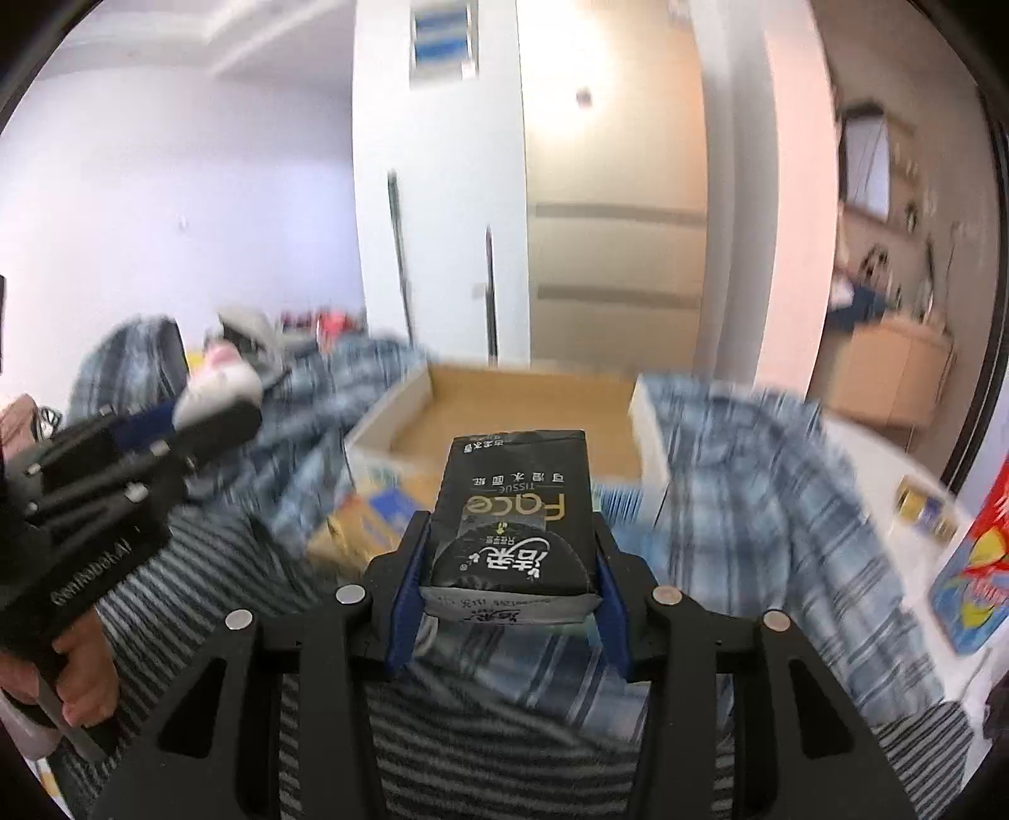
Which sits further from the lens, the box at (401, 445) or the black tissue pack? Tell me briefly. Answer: The box is the more distant one.
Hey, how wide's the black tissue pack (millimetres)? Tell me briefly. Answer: I'd say 45mm.
